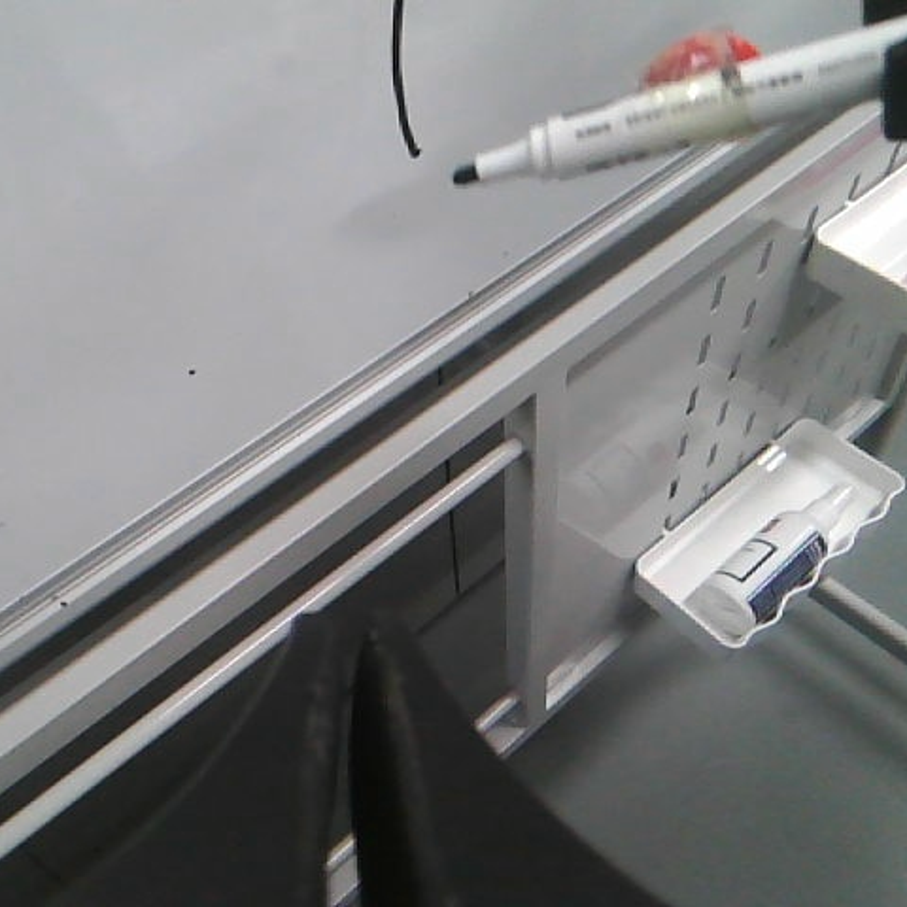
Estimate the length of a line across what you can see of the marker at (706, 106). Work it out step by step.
Physical size: about 1.4 cm
Endpoints: (698, 76), (716, 140)
Apparent size = sqrt((716 - 698)^2 + (140 - 76)^2) = 66 px
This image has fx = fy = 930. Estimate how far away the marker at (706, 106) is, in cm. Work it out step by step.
Distance from the camera = focal length * physical size / apparent size = 930 * 1.4 / 66 = 19.7 cm
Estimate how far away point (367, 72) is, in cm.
25.2
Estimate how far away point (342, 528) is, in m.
0.361
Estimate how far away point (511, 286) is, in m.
0.349
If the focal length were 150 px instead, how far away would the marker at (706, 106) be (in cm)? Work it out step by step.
Distance from the camera = focal length * physical size / apparent size = 150 * 1.4 / 66 = 3.2 cm
